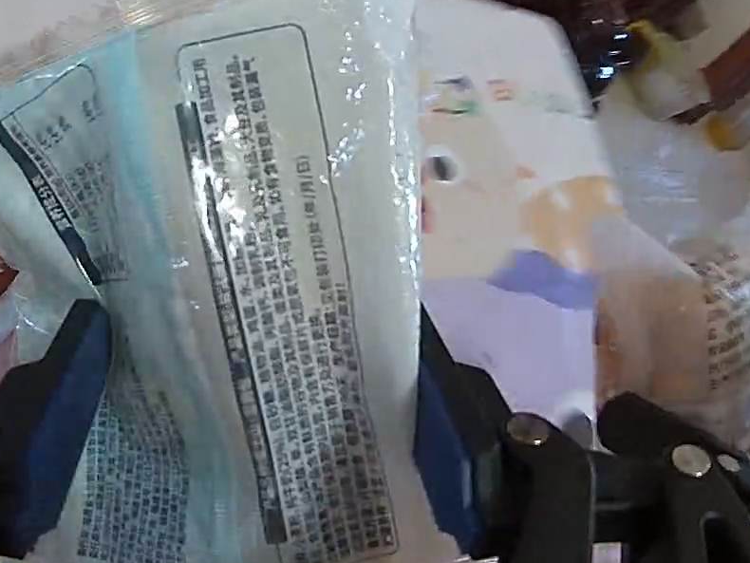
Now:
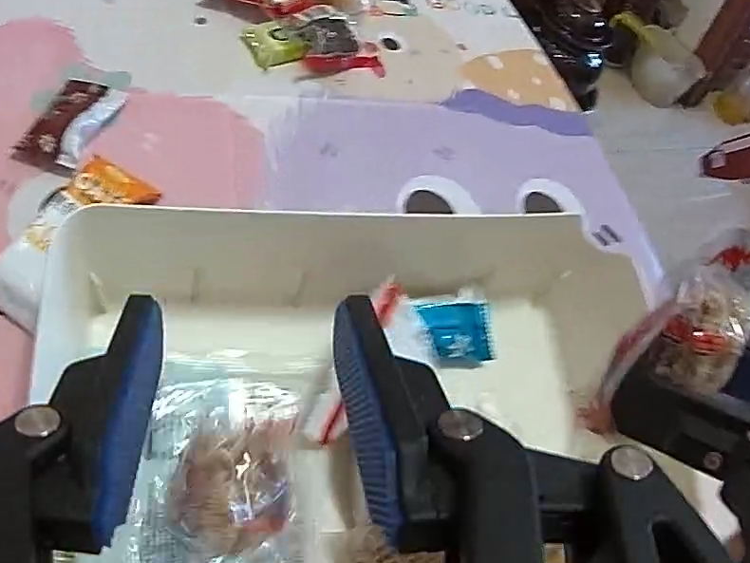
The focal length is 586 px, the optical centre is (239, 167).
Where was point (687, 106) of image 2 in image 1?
[681, 123]
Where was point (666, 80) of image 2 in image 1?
[669, 96]
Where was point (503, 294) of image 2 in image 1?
out of view
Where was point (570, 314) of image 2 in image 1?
out of view
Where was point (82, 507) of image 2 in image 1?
on the gripper
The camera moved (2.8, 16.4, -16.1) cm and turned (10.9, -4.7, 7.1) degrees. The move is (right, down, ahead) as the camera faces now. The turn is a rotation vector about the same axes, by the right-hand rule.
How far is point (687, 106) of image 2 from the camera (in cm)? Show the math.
Match in image 1: (681, 123)
Lens distortion: too large to triangulate
Depth by eye: about 163.5 cm
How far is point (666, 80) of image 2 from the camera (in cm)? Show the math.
Match in image 1: (669, 96)
Lens distortion: too large to triangulate
Depth by eye: about 152.2 cm
